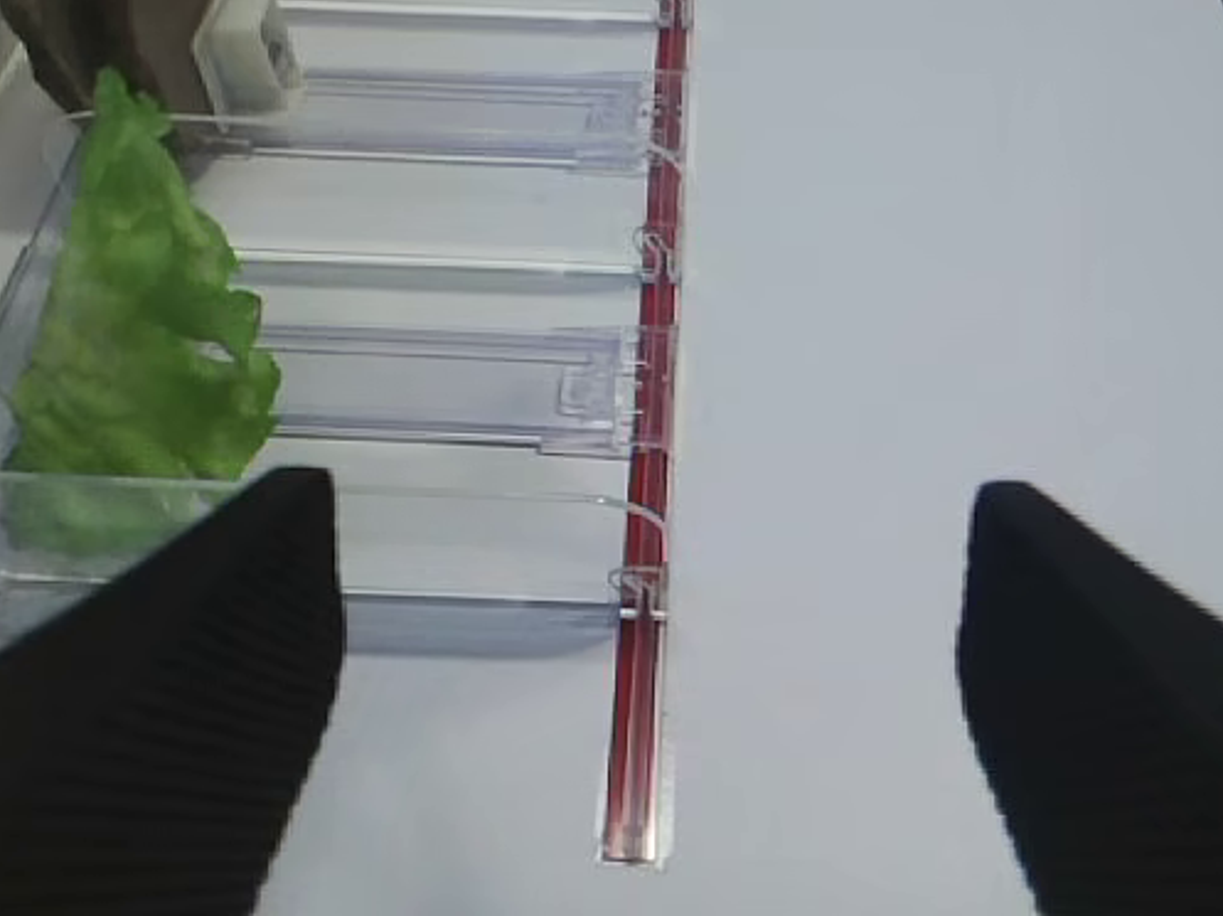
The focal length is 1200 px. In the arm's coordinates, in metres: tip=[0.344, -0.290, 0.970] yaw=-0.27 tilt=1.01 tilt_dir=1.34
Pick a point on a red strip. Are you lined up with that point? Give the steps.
Red strip: pixel (638, 693)
Spot straight below the gripper: (699, 874)
Gap right in the picture ≈ -0.014 m
Gap up in the picture ≈ 0.040 m
Picture right, in the arm's axes = (cos(yaw), sin(yaw)) = (cos(-0.27), sin(-0.27)) = (0.964, -0.267)
Picture up, in the arm's axes = (-sin(yaw), cos(yaw)) = (0.267, 0.964)
Move = gap right × picture right + gap up × picture up = -0.014 × (0.964, -0.267) + 0.040 × (0.267, 0.964) = (-0.003, 0.042) m
Target = tip + move = (0.344, -0.290) + (-0.003, 0.042) = (0.341, -0.248) m
Distance to move = √((-0.003)² + 0.042²) = 0.042 m
Lined up (within 0.02 m)? 0.042 ≥ 0.02, so no
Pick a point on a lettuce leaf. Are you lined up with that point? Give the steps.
Lettuce leaf: pixel (151, 380)
Spot straight below the gripper: (699, 874)
Gap right in the picture ≈ -0.124 m
Gap up in the picture ≈ 0.094 m
Picture right, in the arm's axes = (cos(yaw), sin(yaw)) = (cos(-0.27), sin(-0.27)) = (0.964, -0.267)
Picture up, in the arm's axes = (-sin(yaw), cos(yaw)) = (0.267, 0.964)
Move = gap right × picture right + gap up × picture up = -0.124 × (0.964, -0.267) + 0.094 × (0.267, 0.964) = (-0.094, 0.124) m
Target = tip + move = (0.344, -0.290) + (-0.094, 0.124) = (0.250, -0.166) m
Distance to move = √((-0.094)² + 0.124²) = 0.156 m
Lined up (within 0.02 m)? 0.156 ≥ 0.02, so no
